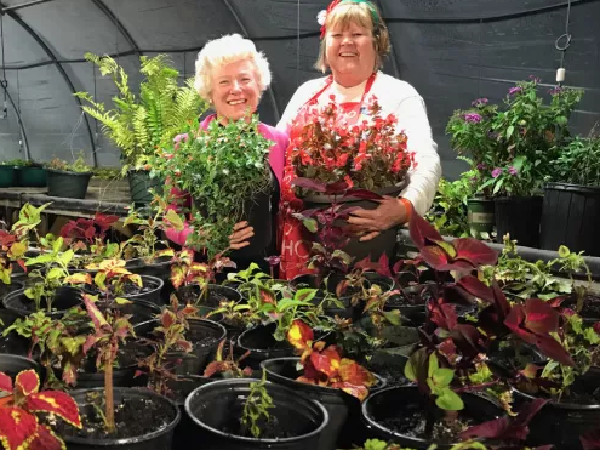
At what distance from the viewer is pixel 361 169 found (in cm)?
179

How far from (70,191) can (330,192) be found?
290cm

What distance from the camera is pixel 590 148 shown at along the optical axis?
110 inches

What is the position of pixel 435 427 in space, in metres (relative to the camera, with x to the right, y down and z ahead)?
(0.23, 0.34, 1.00)

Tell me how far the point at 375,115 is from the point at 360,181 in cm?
27

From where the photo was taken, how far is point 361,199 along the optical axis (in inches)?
68.4

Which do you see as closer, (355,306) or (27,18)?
(355,306)

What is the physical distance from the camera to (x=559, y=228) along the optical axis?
2.75 m

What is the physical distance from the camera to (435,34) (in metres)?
4.31

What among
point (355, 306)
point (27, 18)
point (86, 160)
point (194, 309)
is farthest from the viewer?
point (86, 160)

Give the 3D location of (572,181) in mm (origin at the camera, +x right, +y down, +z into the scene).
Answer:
(1300, -208, 2888)

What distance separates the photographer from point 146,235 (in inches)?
80.4

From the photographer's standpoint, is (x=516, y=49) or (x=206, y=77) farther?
(x=516, y=49)

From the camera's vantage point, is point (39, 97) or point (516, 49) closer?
point (516, 49)

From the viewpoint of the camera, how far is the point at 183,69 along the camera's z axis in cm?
613

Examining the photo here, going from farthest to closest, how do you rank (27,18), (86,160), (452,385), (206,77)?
(86,160) → (27,18) → (206,77) → (452,385)

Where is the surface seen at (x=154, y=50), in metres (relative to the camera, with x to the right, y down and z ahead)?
(-1.60, -1.92, 6.36)

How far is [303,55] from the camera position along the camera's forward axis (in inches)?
202

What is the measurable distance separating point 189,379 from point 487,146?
2446 mm

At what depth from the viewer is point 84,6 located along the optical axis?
20.7 ft

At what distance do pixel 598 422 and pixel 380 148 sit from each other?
3.27 ft

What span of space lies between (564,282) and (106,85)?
6865mm

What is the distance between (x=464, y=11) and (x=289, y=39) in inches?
63.1
